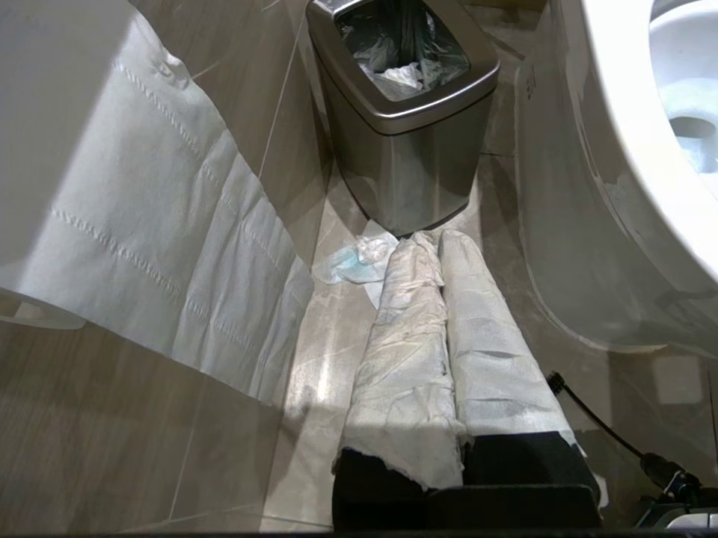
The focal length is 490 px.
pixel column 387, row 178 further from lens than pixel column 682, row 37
Yes.
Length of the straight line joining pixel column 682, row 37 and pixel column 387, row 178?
The vector from pixel column 682, row 37 to pixel column 387, row 178 has a length of 14.3 inches.
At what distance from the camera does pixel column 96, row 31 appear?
The z-distance from the camera to pixel column 96, row 31 is 6.1 inches.
